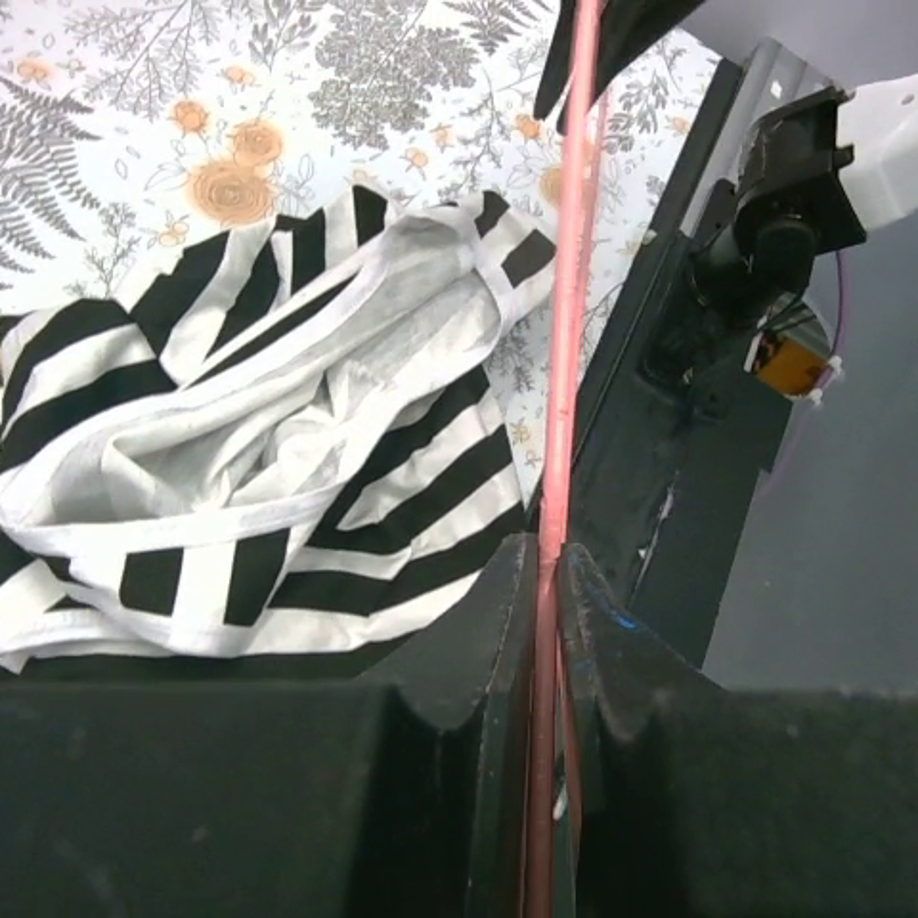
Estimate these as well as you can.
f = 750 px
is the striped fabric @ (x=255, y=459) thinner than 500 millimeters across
Yes.
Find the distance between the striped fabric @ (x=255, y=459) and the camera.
Roughly 332 millimeters.
